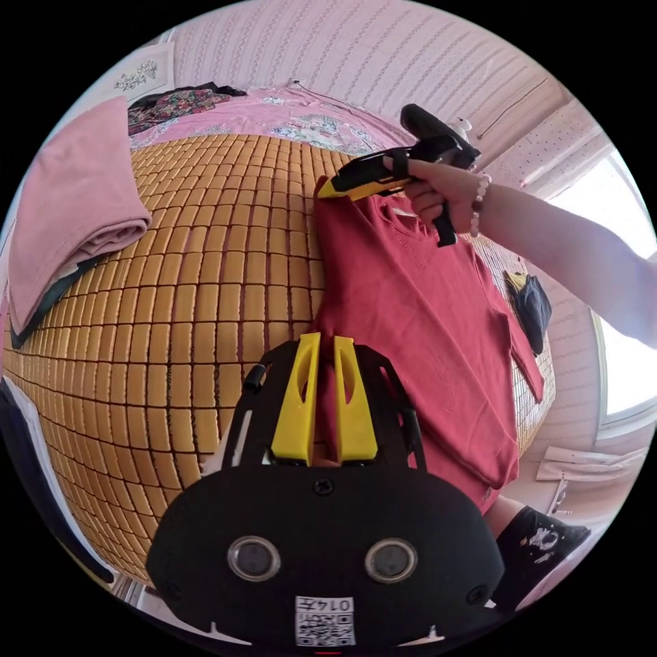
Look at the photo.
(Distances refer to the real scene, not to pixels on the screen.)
- distance the spot at pixel (232, 390) and the spot at pixel (198, 365)
- The distance is about 0.038 m.
- Give me the depth of the spot at pixel (232, 390).
- The spot at pixel (232, 390) sits about 0.149 m away.
- Say whether the spot at pixel (449, 439) is located less than 0.3 m from the camera that shot this.
- Yes
- The spot at pixel (318, 274) is how far from the camera?
- It's about 0.213 m away.
- Which is further into the scene, the spot at pixel (378, 491) or the spot at pixel (198, 365)?
- The spot at pixel (198, 365), it's more distant.
